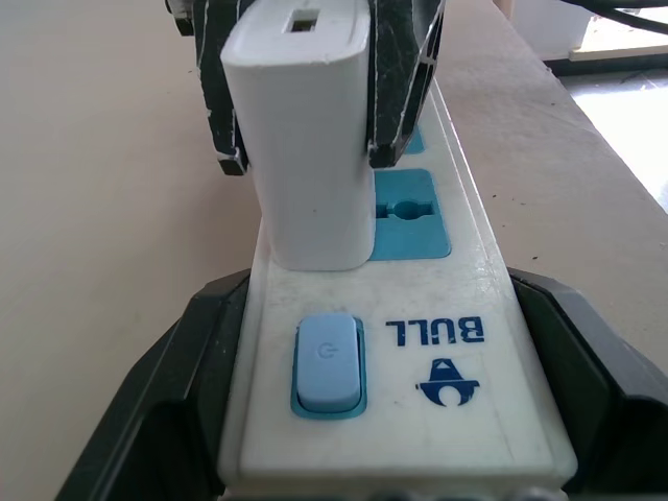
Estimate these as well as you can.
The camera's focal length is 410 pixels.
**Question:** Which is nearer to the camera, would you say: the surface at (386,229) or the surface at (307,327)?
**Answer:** the surface at (307,327)

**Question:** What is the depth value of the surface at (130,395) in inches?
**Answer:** 2.4 inches

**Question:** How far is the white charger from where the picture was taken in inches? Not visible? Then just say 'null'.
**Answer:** 2.7 inches

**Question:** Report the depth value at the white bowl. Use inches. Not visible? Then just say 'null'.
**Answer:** null

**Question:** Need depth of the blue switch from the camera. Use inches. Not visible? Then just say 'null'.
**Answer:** 2.9 inches

